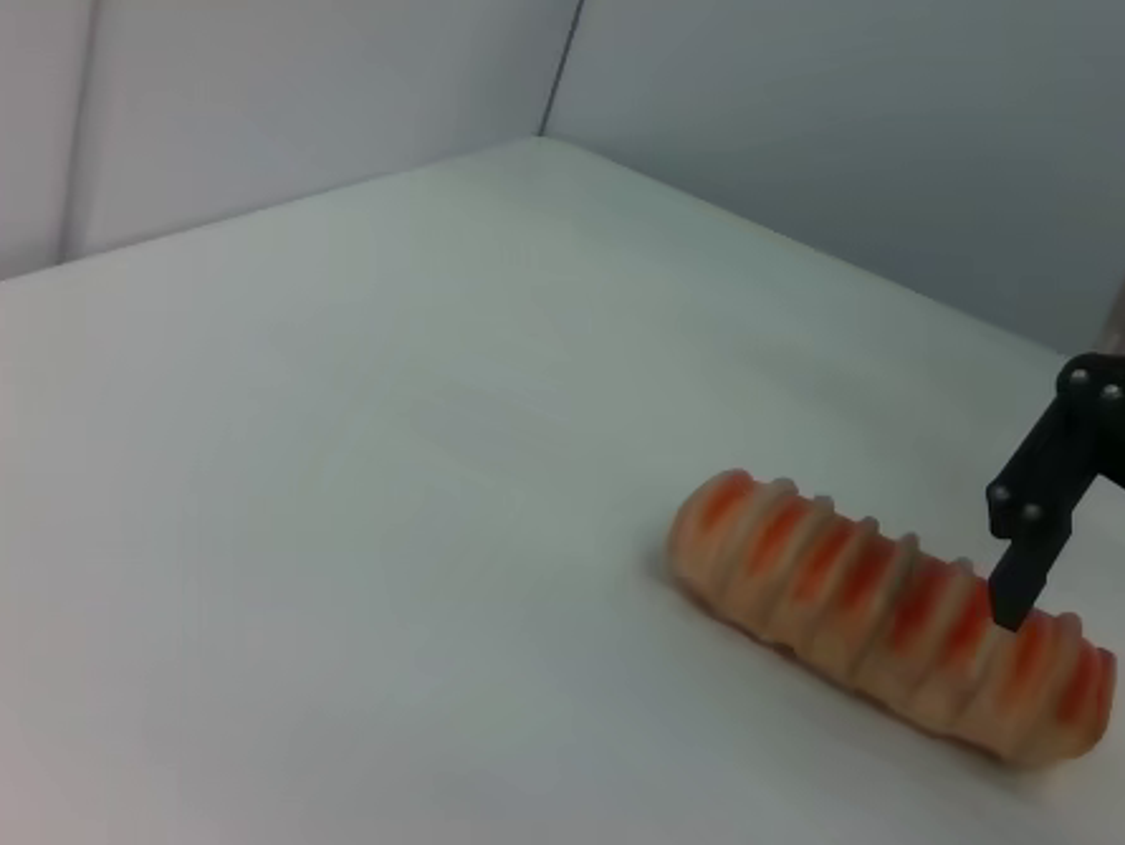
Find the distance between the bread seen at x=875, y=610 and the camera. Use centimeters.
44.6 centimeters
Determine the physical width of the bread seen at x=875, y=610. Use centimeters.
4.8 centimeters
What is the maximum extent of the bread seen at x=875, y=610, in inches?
5.5 inches
